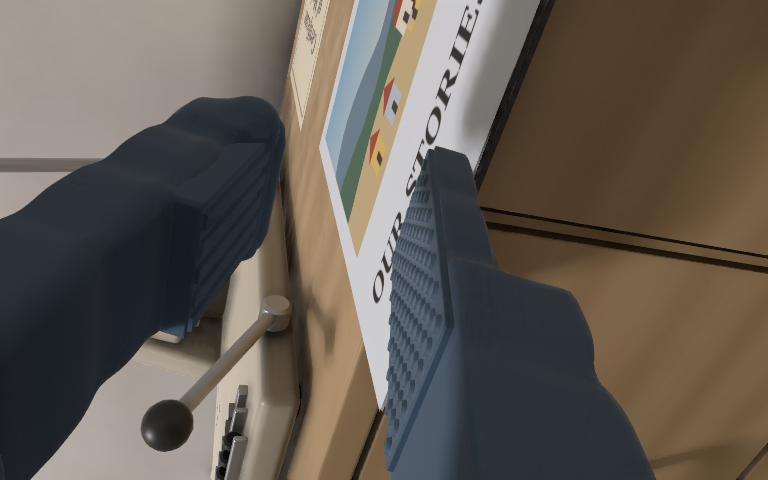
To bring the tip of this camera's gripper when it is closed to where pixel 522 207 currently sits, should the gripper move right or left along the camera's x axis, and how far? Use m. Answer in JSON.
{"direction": "right", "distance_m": 0.044}

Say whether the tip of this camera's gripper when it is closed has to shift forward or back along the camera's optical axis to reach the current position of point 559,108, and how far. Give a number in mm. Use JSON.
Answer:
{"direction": "forward", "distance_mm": 50}

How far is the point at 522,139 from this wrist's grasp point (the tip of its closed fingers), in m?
0.072

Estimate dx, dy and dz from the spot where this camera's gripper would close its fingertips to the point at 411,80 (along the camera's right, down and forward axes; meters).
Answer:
(0.004, -0.047, 0.065)

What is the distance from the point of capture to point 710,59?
0.642 ft

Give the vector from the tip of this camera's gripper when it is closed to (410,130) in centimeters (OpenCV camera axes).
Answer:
(0.4, -2.9, 5.9)

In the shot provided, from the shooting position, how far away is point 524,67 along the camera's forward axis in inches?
5.48

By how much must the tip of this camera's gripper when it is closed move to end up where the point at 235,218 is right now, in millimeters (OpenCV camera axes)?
(-34, 5, -32)

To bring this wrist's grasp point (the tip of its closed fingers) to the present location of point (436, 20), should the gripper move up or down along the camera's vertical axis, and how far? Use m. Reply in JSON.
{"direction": "up", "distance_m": 0.063}

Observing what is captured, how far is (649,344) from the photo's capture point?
26.7 cm

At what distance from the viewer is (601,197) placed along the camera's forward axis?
0.714 ft

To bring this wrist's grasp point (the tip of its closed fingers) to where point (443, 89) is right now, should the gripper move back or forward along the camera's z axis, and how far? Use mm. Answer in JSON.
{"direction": "forward", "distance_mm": 34}

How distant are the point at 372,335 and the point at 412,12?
0.120 m

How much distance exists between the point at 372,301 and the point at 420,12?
10.5cm

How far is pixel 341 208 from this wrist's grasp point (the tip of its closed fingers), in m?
0.142

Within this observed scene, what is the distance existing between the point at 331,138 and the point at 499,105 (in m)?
0.199

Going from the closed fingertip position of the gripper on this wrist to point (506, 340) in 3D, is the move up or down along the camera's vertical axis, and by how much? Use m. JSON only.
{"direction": "down", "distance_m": 0.022}

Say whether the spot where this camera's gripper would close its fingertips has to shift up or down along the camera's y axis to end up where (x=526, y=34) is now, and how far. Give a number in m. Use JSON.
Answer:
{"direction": "up", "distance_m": 0.037}

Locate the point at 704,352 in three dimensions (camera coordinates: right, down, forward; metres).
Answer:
(0.151, 0.053, 0.278)

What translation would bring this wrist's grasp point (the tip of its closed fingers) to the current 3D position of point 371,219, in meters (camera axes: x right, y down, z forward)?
(-0.010, 0.001, 0.089)
